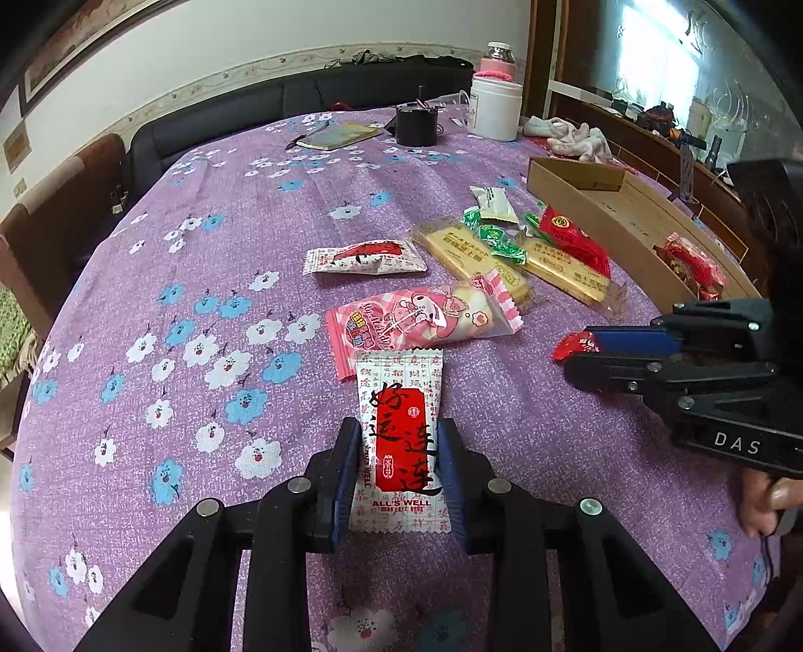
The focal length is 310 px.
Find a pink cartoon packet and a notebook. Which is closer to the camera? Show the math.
Pink cartoon packet: pixel (422, 318), depth: about 14.6 cm
Notebook: pixel (339, 136), depth: about 37.3 cm
Comparison: 14.6 < 37.3
Closer to the camera: pink cartoon packet
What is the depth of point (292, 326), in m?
0.16
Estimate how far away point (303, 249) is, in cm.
20.7
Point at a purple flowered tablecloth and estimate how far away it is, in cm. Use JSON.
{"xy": [211, 261], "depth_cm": 20.3}
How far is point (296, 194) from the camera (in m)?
0.26
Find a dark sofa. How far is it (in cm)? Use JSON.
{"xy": [301, 100], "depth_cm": 97.8}
